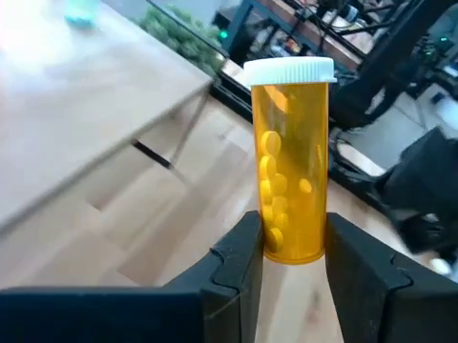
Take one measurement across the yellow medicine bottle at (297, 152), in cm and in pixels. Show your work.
Actual size ≈ 6.2 cm
Edge pixels: (287, 57), (310, 261)
Size in the image = √((310 − 287)² + (261 − 57)²) = 205 px
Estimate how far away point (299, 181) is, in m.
0.09
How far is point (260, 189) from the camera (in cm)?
9.9
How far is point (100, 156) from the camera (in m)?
0.20
